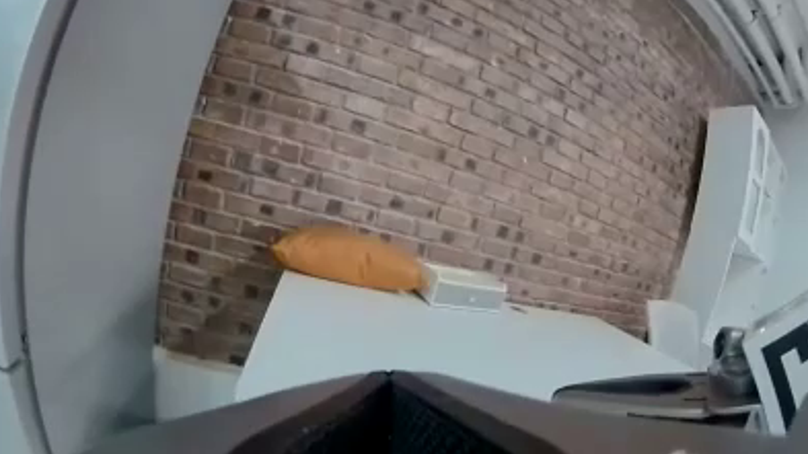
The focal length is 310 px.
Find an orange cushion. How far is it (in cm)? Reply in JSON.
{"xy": [329, 251], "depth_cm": 71.5}
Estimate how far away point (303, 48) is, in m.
0.777
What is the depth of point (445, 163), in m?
0.933
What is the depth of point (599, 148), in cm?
109.0
